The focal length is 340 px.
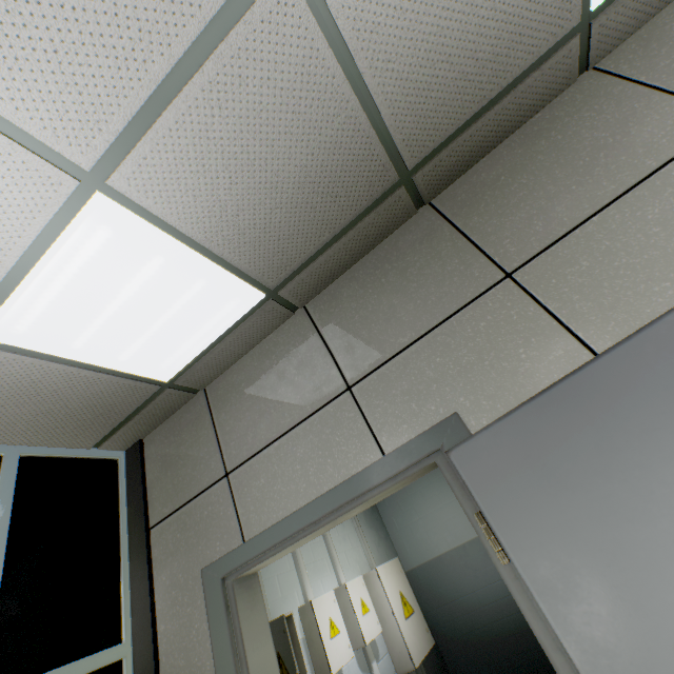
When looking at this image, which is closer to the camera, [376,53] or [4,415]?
[376,53]

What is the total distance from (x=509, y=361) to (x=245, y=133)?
1458 mm

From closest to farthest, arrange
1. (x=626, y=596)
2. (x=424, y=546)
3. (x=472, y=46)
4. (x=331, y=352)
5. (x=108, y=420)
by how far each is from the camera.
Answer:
1. (x=626, y=596)
2. (x=472, y=46)
3. (x=331, y=352)
4. (x=108, y=420)
5. (x=424, y=546)

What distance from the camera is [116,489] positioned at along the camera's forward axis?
99.8 inches

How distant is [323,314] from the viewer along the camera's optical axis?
2.14m

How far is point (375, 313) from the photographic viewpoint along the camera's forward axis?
1.94m

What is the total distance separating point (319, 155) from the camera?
1522 mm

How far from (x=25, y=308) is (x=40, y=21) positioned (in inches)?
44.0

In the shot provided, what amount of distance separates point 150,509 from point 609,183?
330 centimetres

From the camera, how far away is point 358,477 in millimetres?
1640

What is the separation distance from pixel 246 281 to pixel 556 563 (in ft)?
5.97

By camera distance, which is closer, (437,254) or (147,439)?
(437,254)

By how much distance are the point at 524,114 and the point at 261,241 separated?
1546 millimetres

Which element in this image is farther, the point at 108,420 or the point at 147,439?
the point at 147,439

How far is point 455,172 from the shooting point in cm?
190

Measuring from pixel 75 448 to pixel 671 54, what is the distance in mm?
4135

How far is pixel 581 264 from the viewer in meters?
1.46

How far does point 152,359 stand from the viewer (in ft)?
6.82

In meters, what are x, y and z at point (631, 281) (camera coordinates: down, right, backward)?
(-0.22, 1.18, -1.35)

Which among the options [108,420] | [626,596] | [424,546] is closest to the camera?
[626,596]

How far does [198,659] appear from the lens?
181 cm

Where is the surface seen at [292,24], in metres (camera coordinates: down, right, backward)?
(-1.06, -0.15, -1.15)

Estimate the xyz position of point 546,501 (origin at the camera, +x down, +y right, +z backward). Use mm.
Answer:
(564, 715, -1152)
